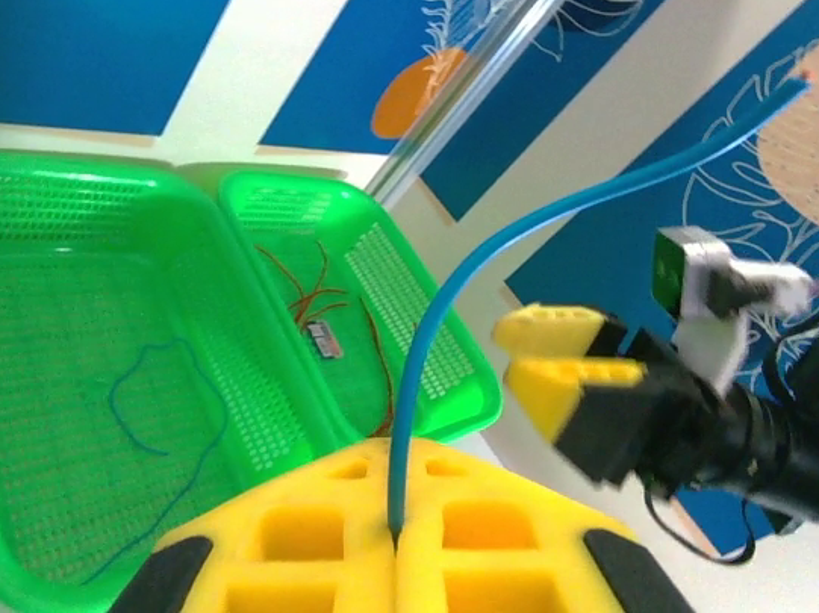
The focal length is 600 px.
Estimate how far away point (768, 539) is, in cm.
66.1
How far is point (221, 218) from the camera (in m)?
0.613
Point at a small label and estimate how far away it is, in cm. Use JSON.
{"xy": [318, 329], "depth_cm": 72.6}
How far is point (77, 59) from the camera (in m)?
0.480
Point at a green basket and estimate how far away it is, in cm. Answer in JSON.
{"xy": [126, 382], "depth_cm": 53.1}
